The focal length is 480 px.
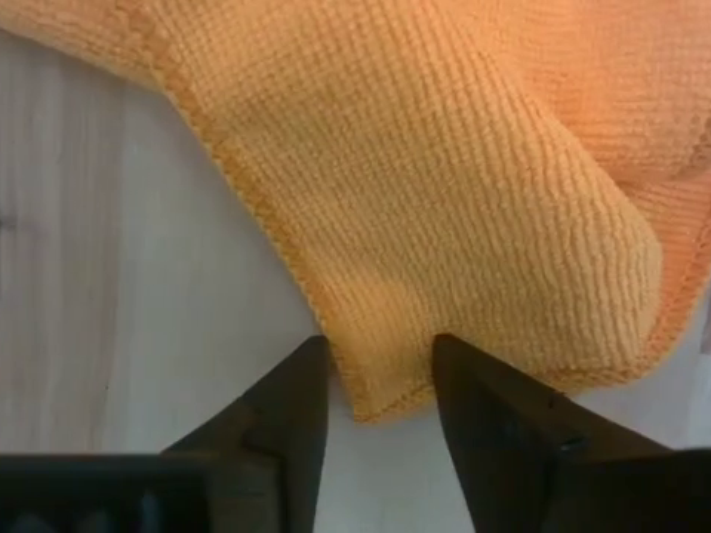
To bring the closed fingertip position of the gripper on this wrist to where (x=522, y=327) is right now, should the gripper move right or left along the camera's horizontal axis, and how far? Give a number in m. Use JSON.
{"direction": "right", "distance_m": 0.028}

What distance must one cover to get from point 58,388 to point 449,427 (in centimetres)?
8.5

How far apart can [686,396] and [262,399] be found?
103 millimetres

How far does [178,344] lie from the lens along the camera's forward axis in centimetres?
10.4

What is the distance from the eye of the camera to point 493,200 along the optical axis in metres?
0.090

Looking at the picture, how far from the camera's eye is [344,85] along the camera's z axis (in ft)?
0.283

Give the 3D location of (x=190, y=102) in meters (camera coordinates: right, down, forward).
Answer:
(-0.032, -0.031, 0.091)

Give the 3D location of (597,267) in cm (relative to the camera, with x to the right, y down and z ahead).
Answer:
(4.5, 0.0, 9.2)

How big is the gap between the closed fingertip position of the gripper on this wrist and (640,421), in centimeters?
6.4

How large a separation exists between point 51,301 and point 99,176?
0.095 ft

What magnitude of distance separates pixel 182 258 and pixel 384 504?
7.3 cm

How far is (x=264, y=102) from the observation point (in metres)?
0.089

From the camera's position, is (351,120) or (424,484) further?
(424,484)

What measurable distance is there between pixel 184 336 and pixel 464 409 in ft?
0.198

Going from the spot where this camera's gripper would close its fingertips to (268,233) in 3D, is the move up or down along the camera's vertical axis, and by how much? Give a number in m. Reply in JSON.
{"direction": "up", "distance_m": 0.026}

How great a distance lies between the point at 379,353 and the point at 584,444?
47 mm

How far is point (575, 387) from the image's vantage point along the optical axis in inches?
4.06

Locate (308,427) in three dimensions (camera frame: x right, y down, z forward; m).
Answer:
(-0.007, 0.025, 0.074)

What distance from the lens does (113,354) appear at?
0.103 metres

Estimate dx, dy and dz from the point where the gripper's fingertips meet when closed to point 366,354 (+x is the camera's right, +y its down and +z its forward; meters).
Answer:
(-0.004, -0.001, -0.008)

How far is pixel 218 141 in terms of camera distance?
93 mm

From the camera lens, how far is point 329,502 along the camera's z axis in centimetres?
11.1

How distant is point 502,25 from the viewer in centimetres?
9.6
